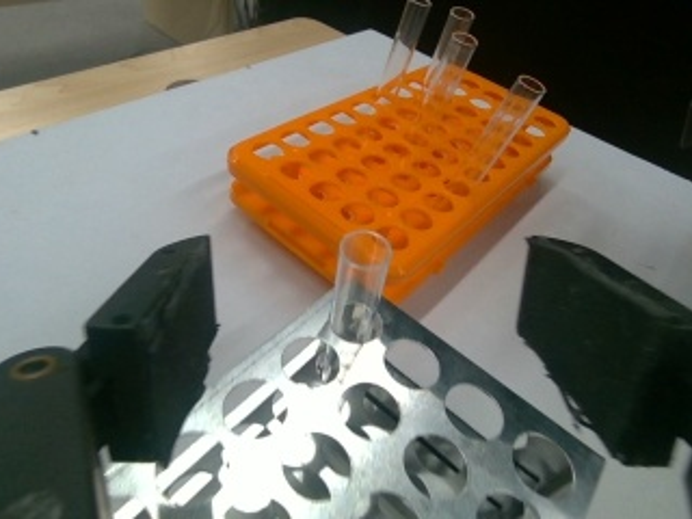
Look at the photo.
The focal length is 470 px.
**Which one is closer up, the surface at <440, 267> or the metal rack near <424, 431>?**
the metal rack near <424, 431>

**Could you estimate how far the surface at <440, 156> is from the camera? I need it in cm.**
around 30.4cm

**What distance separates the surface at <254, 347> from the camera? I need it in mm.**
around 232mm

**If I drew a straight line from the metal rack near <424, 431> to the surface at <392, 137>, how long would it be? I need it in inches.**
around 8.2in

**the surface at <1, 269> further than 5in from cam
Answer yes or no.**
yes

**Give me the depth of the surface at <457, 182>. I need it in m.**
around 0.281m

